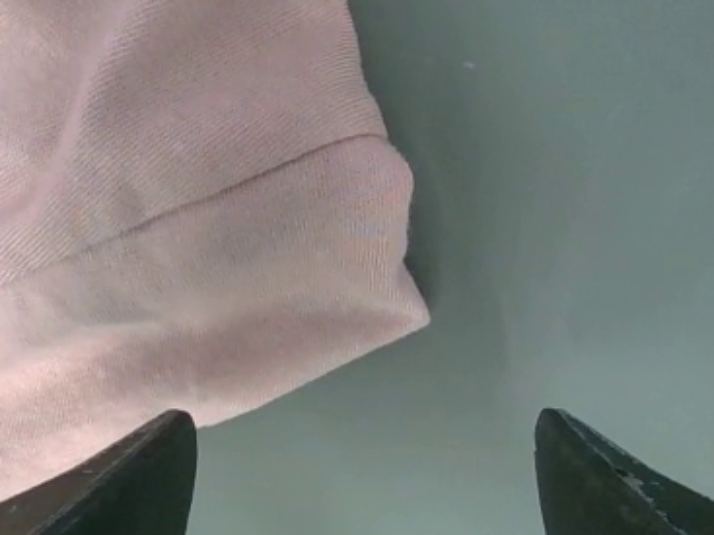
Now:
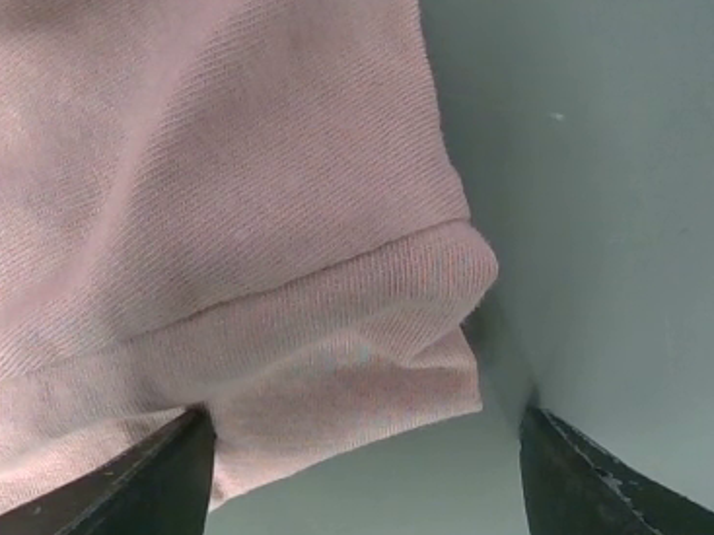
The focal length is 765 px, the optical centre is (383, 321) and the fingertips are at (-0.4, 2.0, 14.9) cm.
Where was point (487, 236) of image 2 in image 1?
[402, 151]
